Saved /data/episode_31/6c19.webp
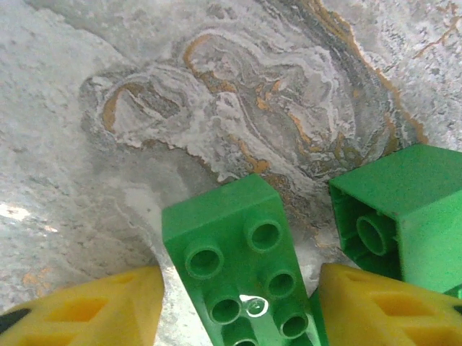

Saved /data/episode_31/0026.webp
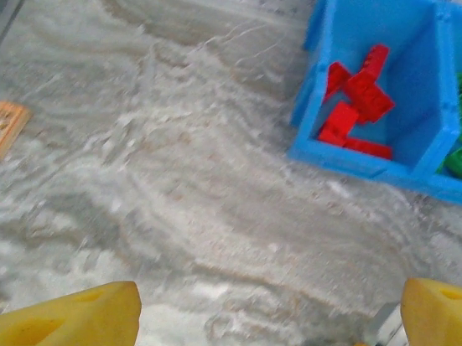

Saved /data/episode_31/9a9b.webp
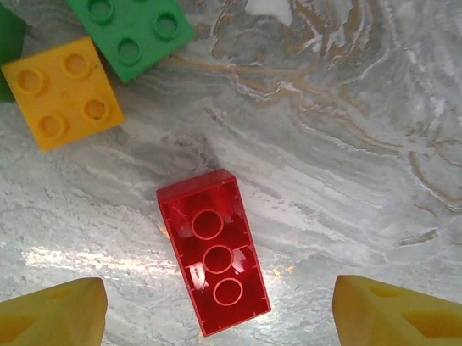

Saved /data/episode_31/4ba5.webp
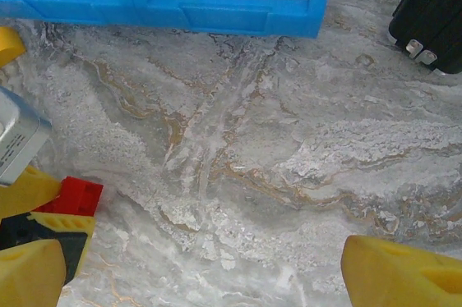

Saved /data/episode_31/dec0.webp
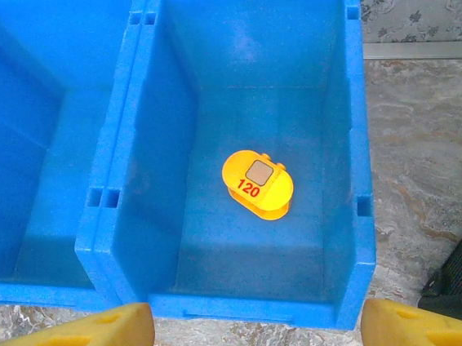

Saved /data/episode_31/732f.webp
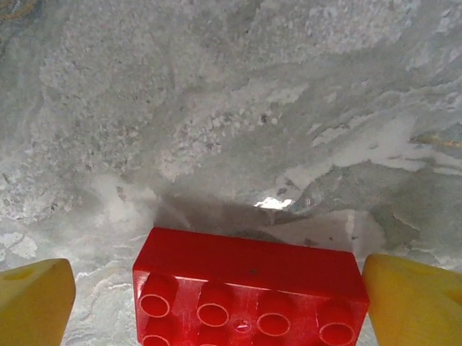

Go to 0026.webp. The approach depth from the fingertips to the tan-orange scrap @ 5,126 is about 0.265 m.
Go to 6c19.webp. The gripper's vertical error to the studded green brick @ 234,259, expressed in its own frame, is 0.019 m up.
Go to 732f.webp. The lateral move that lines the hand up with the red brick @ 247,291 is 0.008 m to the right.
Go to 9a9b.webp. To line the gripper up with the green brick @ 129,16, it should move 0.031 m to the left and 0.070 m up.
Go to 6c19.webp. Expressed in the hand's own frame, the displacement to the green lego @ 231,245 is 0.002 m to the left, 0.023 m up and 0.011 m back.
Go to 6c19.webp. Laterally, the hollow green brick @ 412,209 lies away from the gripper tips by 0.043 m to the right.
